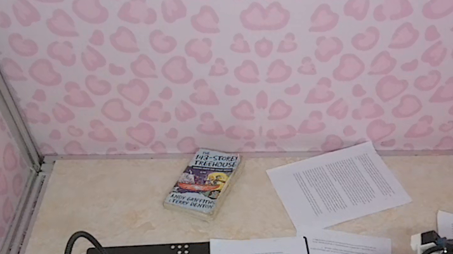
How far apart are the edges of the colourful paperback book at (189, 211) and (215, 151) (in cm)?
18.6
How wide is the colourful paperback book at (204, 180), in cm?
13.9
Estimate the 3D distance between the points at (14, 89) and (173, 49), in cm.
39.3
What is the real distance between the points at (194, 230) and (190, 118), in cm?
28.9
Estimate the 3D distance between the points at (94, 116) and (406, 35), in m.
0.75
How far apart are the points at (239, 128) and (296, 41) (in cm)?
27.0
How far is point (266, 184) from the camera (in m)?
1.17
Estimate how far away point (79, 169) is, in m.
1.22
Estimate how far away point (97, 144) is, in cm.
123.9
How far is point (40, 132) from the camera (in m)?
1.20
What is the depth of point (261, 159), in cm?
122.2
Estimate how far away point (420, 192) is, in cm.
115.9
